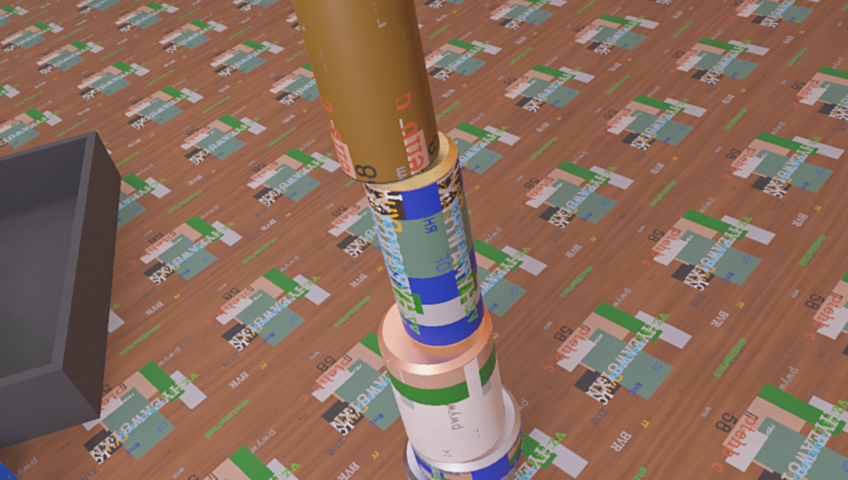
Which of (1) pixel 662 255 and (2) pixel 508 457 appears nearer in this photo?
(2) pixel 508 457

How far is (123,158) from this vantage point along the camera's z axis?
1.04 metres

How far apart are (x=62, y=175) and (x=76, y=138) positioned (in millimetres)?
57

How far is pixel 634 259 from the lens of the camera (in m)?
0.75

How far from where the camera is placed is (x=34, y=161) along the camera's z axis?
3.137 ft

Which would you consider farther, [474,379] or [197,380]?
[197,380]

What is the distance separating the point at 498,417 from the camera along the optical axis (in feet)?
1.74

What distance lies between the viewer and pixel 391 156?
0.37 m

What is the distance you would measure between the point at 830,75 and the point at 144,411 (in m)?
0.85

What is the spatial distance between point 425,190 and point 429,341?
0.388 ft

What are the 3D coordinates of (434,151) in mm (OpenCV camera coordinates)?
(5, -45, 385)

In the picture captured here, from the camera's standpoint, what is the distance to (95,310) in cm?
78.2

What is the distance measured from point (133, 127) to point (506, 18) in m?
0.57

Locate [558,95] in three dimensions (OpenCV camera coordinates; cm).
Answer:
(17.3, -18.5, 98.2)

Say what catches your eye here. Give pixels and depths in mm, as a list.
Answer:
- can (445,391): 479 mm

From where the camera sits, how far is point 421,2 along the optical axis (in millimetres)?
1245

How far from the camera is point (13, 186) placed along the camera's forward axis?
3.184ft

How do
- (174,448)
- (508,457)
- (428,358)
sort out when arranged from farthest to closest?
(174,448)
(508,457)
(428,358)
